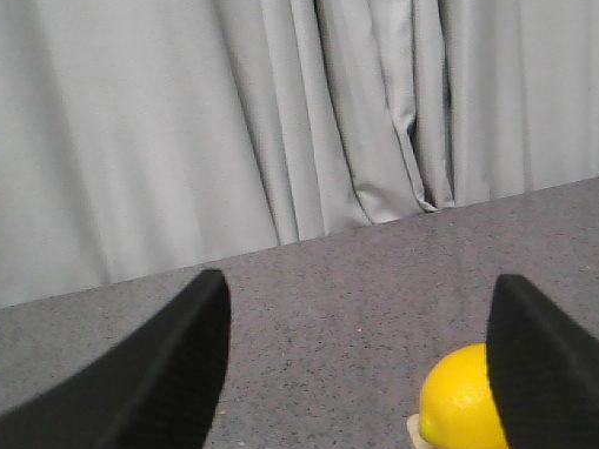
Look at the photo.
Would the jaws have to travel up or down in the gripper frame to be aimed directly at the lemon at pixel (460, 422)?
Down.
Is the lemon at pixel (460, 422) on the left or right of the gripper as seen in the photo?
Right.
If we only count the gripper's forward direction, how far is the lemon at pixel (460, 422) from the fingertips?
Roughly 0.172 m.
